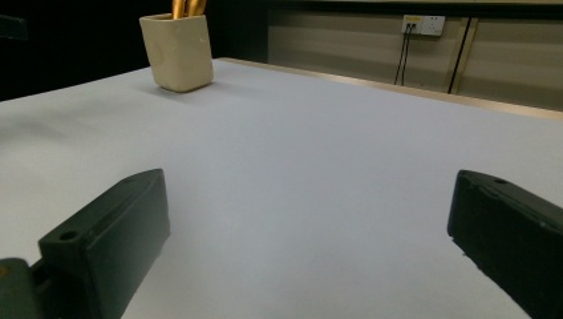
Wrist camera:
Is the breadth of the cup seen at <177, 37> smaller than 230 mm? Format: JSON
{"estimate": true}
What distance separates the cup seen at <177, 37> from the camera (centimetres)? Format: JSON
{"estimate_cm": 42}
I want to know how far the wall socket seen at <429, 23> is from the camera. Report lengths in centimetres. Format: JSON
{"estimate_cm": 129}
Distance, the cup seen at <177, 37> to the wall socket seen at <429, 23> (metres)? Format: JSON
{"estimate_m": 1.27}
